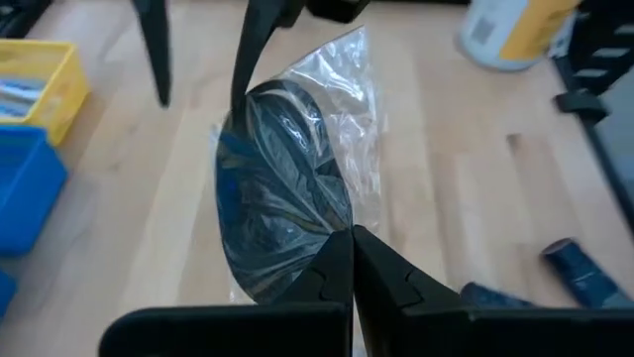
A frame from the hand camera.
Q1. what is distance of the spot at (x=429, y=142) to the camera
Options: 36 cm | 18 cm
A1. 36 cm

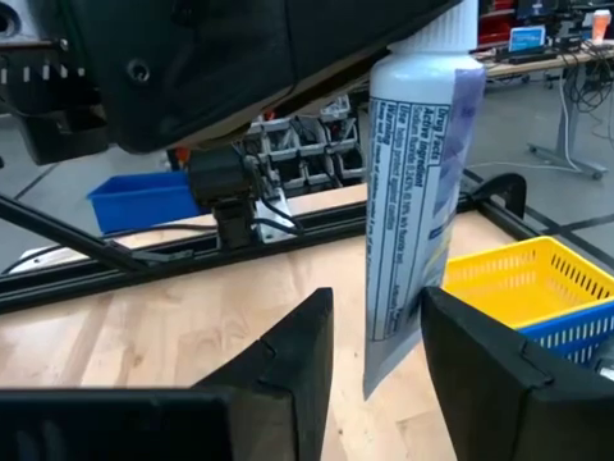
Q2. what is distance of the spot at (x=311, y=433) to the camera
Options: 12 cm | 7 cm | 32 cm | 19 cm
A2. 7 cm

